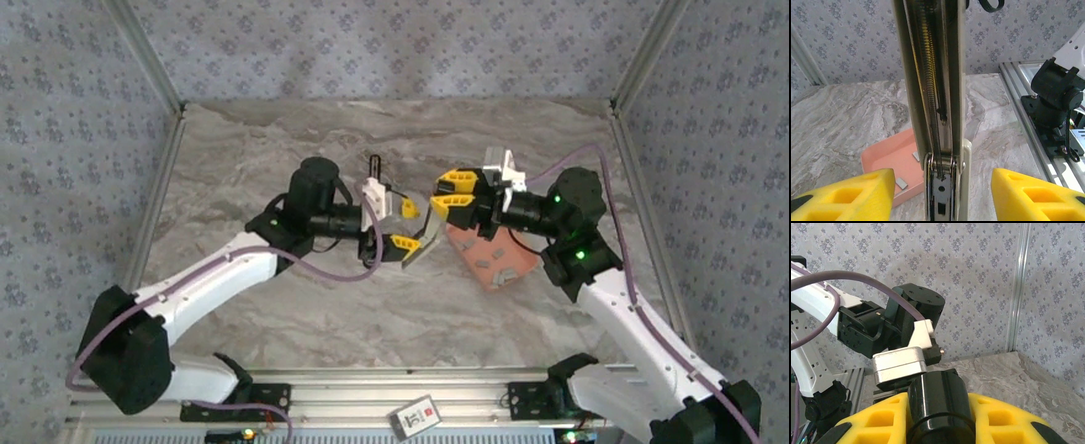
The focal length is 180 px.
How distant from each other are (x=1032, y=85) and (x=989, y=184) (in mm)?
222

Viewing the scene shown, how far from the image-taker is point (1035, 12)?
1.836ft

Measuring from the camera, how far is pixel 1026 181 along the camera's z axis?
2.89 inches

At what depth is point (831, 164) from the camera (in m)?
0.403

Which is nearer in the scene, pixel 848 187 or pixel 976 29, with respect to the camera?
pixel 848 187

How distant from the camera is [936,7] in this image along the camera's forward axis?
0.205 ft

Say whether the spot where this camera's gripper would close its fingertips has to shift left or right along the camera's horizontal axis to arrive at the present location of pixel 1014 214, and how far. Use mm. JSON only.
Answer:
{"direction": "right", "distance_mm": 26}

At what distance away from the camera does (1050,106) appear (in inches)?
15.03

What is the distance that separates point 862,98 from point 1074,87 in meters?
0.563

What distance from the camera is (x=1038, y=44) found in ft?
2.056

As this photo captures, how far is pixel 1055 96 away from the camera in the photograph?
13.26 inches

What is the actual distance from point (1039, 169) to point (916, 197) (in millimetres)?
244

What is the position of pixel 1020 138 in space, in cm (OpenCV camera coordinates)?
(18.2, 6.4, 40.8)

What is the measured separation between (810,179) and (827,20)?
19.75 inches

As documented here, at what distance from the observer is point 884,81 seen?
65.3cm

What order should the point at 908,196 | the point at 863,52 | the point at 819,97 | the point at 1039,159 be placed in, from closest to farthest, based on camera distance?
the point at 908,196 < the point at 1039,159 < the point at 819,97 < the point at 863,52

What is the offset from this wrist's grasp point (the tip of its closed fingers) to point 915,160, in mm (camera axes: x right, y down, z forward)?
(-55, 72, 296)

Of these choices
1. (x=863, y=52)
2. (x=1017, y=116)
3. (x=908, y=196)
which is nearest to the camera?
(x=908, y=196)

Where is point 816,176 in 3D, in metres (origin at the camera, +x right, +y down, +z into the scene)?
(-0.267, 0.141, 0.383)

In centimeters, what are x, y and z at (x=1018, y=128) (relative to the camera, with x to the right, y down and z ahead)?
(18.9, 4.2, 43.2)

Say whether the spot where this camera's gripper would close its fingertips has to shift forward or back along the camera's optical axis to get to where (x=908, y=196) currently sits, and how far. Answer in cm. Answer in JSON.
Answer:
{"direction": "forward", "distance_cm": 22.5}

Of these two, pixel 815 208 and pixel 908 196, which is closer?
pixel 815 208

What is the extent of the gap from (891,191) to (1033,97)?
504 millimetres

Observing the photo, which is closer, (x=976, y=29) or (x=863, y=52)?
(x=976, y=29)

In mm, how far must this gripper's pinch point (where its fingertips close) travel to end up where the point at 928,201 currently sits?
21

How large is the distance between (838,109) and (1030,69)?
647 mm

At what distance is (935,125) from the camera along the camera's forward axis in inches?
3.32
